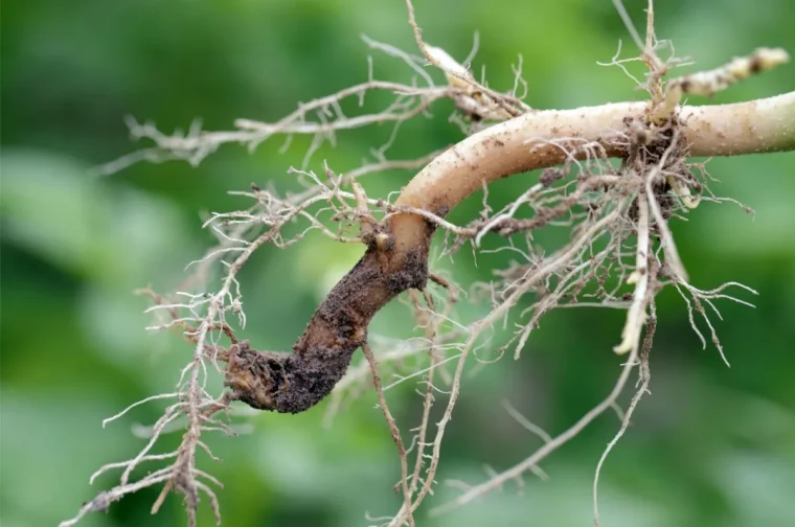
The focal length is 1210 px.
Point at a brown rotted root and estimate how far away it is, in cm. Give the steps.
Location: (327, 330)
Endpoints: (248, 404), (430, 230)
Size in pixels = √((430 − 248)² + (404 − 230)²) = 252 px
True size ≈ 4.0 cm
Depth = focal length × true size / size in pixels = 1210 × 4.0 / 252 = 19.2 cm
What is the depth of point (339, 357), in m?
0.195
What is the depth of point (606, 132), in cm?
19.5
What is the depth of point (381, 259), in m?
0.192
